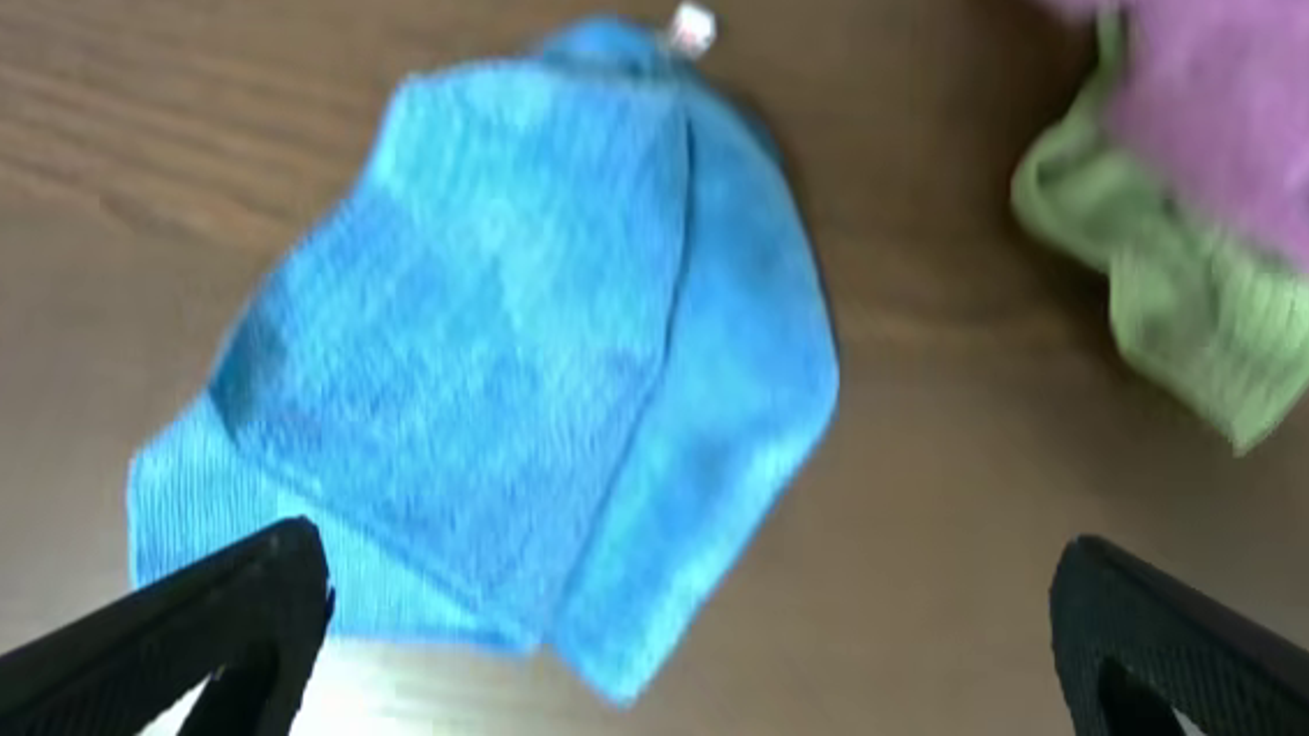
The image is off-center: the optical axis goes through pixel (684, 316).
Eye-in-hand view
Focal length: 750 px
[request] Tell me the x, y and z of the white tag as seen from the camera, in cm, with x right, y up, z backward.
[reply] (0.4, 12.3, -31.2)
